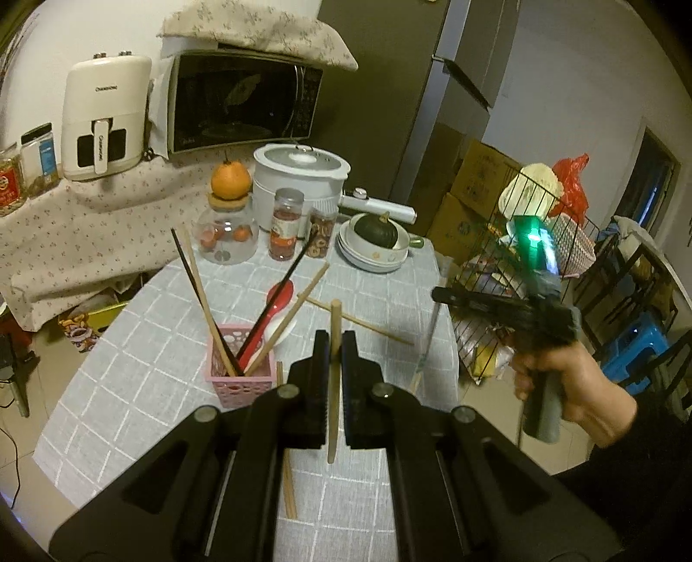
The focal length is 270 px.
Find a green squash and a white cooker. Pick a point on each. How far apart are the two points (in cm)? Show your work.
Green squash: pixel (376, 229), depth ≈ 56.5 cm
White cooker: pixel (318, 172), depth ≈ 53.1 cm
Gap across the image ≈ 16.9 cm
Depth gap = 56.5 - 53.1 = 3.4 cm
Distance = sqrt(gap across the image^2 + depth gap^2) = sqrt(16.9^2 + 3.4^2) = 17.2 cm
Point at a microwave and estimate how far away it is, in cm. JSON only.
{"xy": [224, 96], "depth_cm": 48.9}
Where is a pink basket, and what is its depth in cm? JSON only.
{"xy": [234, 391], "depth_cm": 27.1}
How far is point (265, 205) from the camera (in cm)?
57.5
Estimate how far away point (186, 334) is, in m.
0.370
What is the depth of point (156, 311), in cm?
38.1
